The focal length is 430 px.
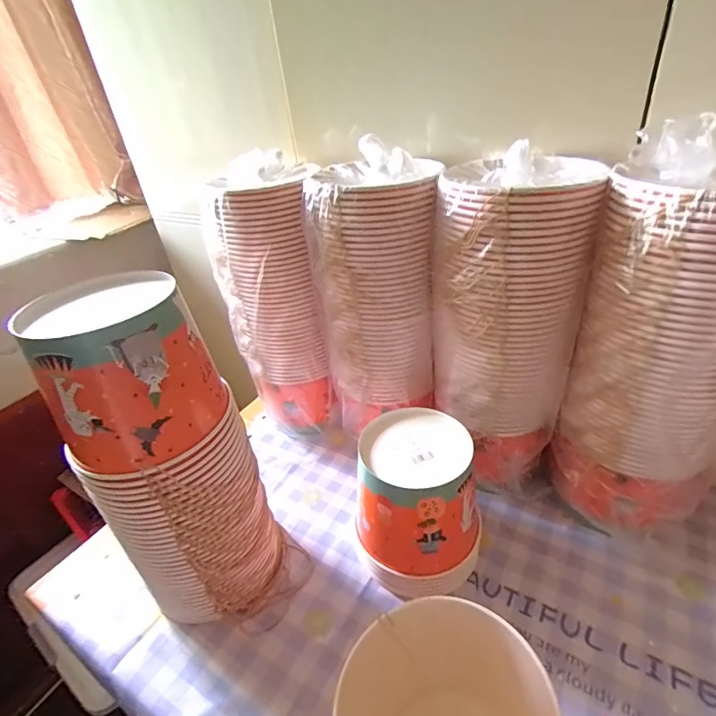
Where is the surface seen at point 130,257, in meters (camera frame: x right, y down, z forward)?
(-0.496, -0.220, 0.927)

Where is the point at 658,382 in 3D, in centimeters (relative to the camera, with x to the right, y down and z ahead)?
(28.5, 2.3, 40.3)

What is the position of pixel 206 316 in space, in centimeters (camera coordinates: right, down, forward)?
(-49.4, -13.6, 138.3)

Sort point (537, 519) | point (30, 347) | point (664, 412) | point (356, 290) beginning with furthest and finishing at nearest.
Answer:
point (537, 519)
point (356, 290)
point (664, 412)
point (30, 347)

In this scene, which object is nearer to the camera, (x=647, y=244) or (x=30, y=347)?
(x=30, y=347)

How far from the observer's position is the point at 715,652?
0.44m

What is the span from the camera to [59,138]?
1461mm

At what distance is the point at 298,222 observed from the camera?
55.7 cm

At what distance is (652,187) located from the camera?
35.2cm

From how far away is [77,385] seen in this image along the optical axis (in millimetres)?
337

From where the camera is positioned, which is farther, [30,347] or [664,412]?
[664,412]

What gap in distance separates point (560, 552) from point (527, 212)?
427 mm

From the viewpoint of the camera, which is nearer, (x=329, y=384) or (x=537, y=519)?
(x=537, y=519)

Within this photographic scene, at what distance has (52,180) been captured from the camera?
1.40m

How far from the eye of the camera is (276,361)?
0.67 meters

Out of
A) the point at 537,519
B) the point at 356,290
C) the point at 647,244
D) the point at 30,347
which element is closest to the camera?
the point at 30,347

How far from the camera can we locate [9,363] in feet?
2.88

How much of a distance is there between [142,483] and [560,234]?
45.8 centimetres

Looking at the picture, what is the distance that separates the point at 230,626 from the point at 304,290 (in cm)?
43.5

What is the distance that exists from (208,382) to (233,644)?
31.8 centimetres

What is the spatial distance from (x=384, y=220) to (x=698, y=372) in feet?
1.12

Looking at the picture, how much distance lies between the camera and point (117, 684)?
468 mm

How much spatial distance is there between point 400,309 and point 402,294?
0.064 feet
